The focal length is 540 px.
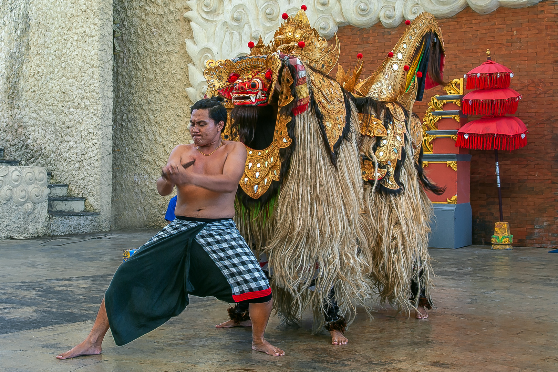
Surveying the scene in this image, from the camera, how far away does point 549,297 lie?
4047 mm

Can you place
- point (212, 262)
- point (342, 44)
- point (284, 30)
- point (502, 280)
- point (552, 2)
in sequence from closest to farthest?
point (212, 262) < point (284, 30) < point (502, 280) < point (552, 2) < point (342, 44)

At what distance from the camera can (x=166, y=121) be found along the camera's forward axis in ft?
29.5

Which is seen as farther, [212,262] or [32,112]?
[32,112]

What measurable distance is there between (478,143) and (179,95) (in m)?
4.77

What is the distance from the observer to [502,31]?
7.03 meters

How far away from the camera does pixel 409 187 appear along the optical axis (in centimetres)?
362

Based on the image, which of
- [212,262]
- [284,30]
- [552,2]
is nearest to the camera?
[212,262]

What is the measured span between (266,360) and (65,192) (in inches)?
262

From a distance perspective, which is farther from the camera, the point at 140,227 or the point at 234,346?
the point at 140,227

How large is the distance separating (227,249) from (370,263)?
3.24ft

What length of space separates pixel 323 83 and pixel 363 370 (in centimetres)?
158

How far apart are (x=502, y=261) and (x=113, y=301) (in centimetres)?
458

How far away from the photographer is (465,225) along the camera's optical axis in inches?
280

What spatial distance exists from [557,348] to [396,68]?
209 cm

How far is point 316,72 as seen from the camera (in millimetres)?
3162

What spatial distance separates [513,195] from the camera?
703 centimetres

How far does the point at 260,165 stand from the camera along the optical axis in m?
3.03

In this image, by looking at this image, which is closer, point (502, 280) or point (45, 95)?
point (502, 280)

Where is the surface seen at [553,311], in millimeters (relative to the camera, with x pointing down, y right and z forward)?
(836, 1828, 3611)

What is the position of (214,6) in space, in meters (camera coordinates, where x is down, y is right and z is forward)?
(-2.84, -1.02, 8.59)

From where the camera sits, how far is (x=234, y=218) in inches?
124

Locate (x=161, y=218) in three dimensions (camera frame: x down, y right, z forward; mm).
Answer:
(534, -1949, 8984)
